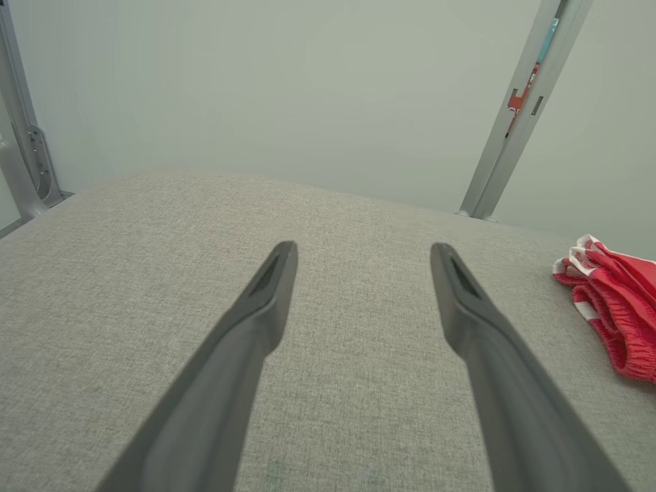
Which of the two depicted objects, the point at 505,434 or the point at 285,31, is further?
the point at 285,31

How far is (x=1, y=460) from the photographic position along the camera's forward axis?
155 millimetres

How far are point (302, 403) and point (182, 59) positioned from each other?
2.264ft

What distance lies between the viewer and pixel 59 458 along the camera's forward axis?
159 millimetres

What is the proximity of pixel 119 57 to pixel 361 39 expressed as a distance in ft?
1.57

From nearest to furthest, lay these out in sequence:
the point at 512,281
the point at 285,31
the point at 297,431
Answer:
the point at 297,431 → the point at 512,281 → the point at 285,31

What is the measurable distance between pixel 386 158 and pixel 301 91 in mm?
215

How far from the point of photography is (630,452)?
0.18 m

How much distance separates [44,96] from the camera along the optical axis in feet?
2.38

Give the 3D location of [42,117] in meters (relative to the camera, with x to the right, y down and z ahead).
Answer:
(-0.639, -0.289, 0.752)

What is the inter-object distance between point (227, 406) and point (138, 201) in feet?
1.11

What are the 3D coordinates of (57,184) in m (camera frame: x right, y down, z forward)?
(-0.675, -0.155, 0.851)

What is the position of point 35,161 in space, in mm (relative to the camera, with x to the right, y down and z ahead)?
(-682, -197, 790)

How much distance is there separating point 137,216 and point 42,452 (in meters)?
0.21

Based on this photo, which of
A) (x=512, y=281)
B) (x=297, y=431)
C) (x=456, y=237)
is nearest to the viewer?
(x=297, y=431)

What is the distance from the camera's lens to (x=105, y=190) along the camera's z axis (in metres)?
0.37

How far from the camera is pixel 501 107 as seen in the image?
0.60 m

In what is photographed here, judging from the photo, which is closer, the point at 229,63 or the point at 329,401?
the point at 329,401

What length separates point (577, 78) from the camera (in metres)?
0.55

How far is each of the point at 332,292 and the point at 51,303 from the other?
19.1cm

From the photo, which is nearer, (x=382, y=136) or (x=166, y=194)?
(x=166, y=194)

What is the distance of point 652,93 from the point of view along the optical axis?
1.772 feet

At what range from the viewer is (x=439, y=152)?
66.3cm
